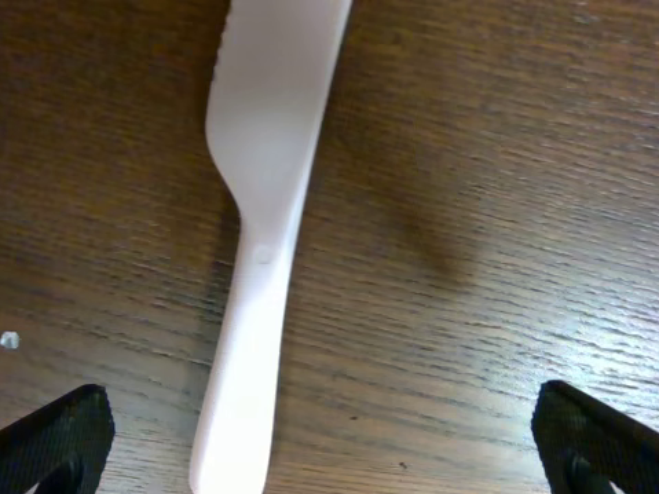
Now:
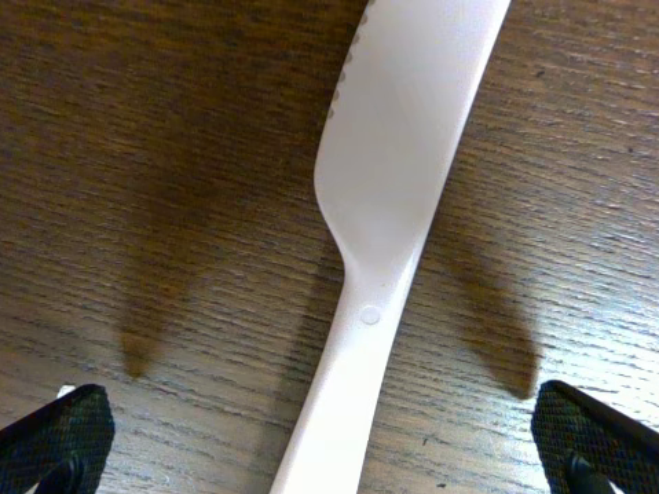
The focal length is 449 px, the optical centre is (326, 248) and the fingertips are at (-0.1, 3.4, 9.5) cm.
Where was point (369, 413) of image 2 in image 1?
[274, 360]
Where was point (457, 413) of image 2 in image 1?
[360, 350]
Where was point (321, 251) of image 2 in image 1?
[223, 202]
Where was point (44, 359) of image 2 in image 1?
out of view
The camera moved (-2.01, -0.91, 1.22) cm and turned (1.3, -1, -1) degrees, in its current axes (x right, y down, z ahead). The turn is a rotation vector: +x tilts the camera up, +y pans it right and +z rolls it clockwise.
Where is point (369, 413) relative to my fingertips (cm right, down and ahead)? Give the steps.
Match in image 1: (274, 360)
Lens distortion: small
Without the rotation = (274, 360) rotated by (-1.3, 1, 1) degrees = (280, 370)
Disparity in x = 280 - 369 = -89 px
Pixels from centre = 280 - 326 = -46 px
Depth = (focal length · move right - pixels from centre · move ahead) / disparity = (449 · (-2.01) - (-46) · 1.22) / (-89) = (-902.49 - (-56.12)) / (-89) = -846.37 / (-89) = 9.5 cm
Right of the camera = (x - centre x) · depth / focal length = (369 - 326) · 9.5 / 449 = 0.9 cm
Down from the camera = (y - centre y) · depth / focal length = (413 - 248) · 9.5 / 449 = 3.5 cm
Offset = (right, down, depth) - fingertips = (0.9, 3.5, 9.5) - (-0.1, 3.4, 9.5) = (1.0, 0.1, 0.0) cm
Between the fingers? yes
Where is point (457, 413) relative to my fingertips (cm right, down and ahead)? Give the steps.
Match in image 1: (360, 350)
Lens distortion: small
Without the rotation = (360, 350) rotated by (-1.3, 1, 1) degrees = (366, 362)
Disparity in x = 366 - 457 = -91 px
Pixels from centre = 366 - 326 = 40 px
Depth = (focal length · move right - pixels from centre · move ahead) / disparity = (449 · (-2.01) - 40 · 1.22) / (-91) = (-902.49 - 48.8) / (-91) = -951.29 / (-91) = 10.5 cm
Right of the camera = (x - centre x) · depth / focal length = (457 - 326) · 10.5 / 449 = 3.1 cm
Down from the camera = (y - centre y) · depth / focal length = (413 - 248) · 10.5 / 449 = 3.9 cm
Offset = (right, down, depth) - fingertips = (3.1, 3.9, 10.5) - (-0.1, 3.4, 9.5) = (3.2, 0.5, 1.0) cm
Between the fingers? maybe
